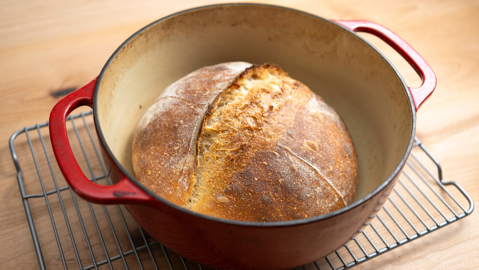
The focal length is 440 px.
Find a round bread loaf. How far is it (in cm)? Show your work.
Pixel: (245, 146)
Edge pixels: (136, 129), (356, 163)
Size in pixels = sqrt((356 - 136)**2 + (163 - 129)**2) = 223 px
Actual size ~ 21.4 cm
Depth = focal length * actual size / size in pixels = 440 * 21.4 / 223 = 42.2 cm
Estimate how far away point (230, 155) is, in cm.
41.1
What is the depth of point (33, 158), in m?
0.511
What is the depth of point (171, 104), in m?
0.458
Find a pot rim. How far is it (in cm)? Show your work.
Pixel: (232, 221)
Edge pixels: (93, 103), (407, 154)
Size in pixels = sqrt((407 - 93)**2 + (154 - 103)**2) = 318 px
Actual size ~ 24.2 cm
Depth = focal length * actual size / size in pixels = 440 * 24.2 / 318 = 33.5 cm
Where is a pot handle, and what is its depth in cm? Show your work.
Pixel: (71, 164)
Edge pixels: (56, 104), (114, 203)
Size in pixels = sqrt((114 - 56)**2 + (203 - 104)**2) = 115 px
Actual size ~ 8.9 cm
Depth = focal length * actual size / size in pixels = 440 * 8.9 / 115 = 34.1 cm
